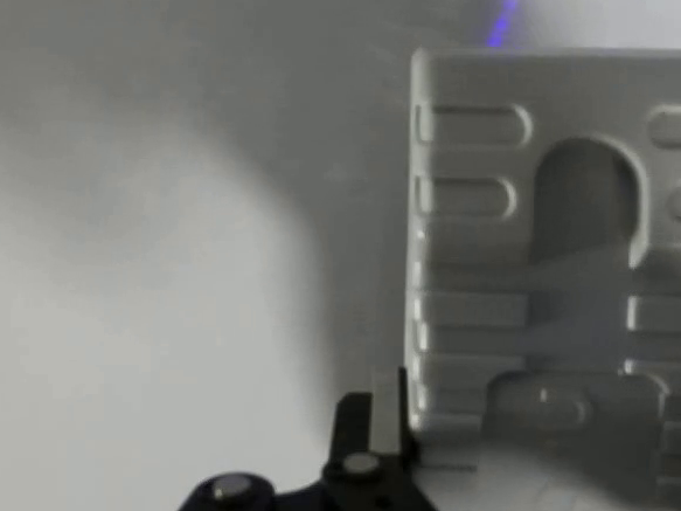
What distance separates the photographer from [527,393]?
134mm

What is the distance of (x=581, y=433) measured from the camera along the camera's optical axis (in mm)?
134

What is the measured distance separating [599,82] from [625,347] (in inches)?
1.72

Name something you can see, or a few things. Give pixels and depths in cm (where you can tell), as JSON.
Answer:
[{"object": "grey eraser", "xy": [585, 309], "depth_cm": 13.1}, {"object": "blue stroke", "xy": [504, 21]}]

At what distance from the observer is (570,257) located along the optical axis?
13.1 cm

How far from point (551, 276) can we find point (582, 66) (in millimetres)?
34

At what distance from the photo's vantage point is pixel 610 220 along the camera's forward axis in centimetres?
13.0

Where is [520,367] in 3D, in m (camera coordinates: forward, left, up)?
(0.133, -0.031, -0.019)

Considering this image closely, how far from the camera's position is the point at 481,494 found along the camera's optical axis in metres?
0.136

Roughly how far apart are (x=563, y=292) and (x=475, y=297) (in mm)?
15

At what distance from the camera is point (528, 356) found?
0.133 m

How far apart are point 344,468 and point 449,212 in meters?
0.044

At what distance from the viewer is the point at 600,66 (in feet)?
0.416

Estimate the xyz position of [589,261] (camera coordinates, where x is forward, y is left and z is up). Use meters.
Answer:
(0.130, -0.041, -0.001)

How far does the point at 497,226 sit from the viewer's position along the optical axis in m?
0.130
